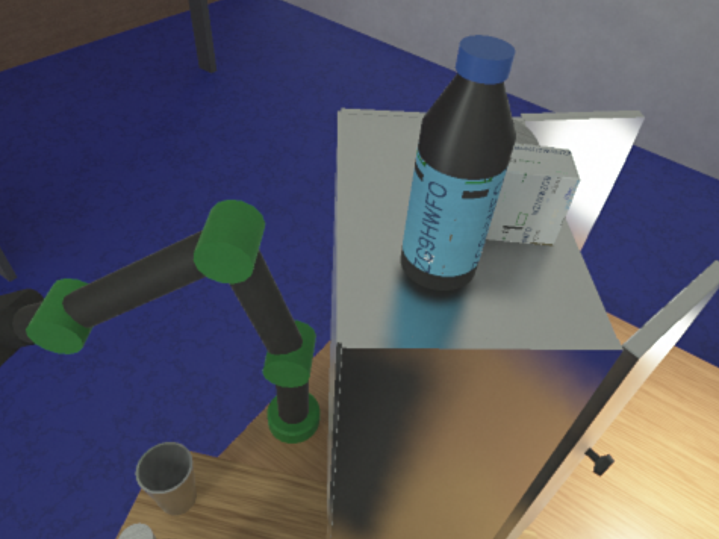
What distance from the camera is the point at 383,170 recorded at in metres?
0.485

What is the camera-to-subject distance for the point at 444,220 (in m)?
0.343

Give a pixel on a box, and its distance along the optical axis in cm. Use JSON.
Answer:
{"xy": [535, 196], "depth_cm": 39.5}

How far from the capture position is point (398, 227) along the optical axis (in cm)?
43.3

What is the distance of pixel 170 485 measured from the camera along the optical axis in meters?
0.827

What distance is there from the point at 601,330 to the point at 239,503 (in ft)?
2.109

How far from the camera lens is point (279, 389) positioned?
812mm

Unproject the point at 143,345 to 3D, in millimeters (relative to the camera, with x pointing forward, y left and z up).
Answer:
(1978, 768, -271)

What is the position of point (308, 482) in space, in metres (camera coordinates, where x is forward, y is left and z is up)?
(0.846, 0.079, -0.328)

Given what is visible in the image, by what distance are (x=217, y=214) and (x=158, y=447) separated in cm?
36.1

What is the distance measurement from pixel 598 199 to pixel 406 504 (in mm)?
422

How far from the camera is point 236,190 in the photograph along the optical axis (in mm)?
2619

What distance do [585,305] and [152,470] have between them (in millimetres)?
650

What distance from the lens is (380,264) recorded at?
404mm

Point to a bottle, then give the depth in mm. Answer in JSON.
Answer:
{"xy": [460, 167], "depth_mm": 314}

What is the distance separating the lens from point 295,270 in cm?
227.8

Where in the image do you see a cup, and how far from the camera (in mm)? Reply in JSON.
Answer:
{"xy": [165, 474], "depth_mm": 807}
